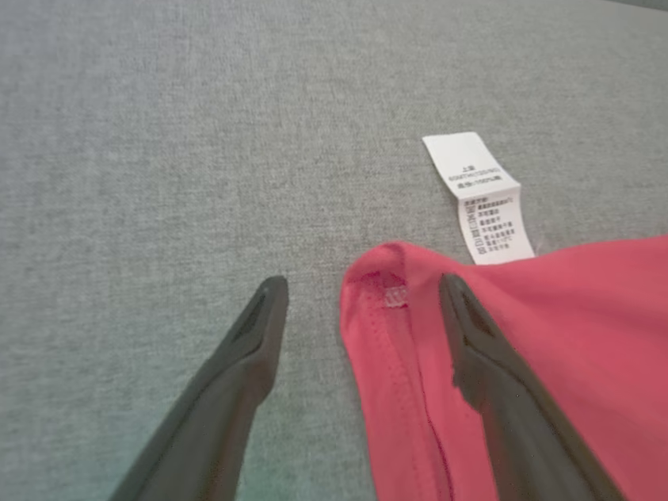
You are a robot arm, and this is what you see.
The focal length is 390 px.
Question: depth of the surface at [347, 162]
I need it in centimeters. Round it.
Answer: The depth is 14cm.

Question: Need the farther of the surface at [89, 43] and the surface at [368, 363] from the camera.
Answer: The surface at [89, 43], I'd say.

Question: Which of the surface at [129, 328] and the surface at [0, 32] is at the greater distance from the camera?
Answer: The surface at [0, 32], it's more distant.

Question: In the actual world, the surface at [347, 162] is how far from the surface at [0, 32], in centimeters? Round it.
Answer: About 13cm apart.

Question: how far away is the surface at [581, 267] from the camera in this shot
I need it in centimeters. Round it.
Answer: Somewhere near 13cm.

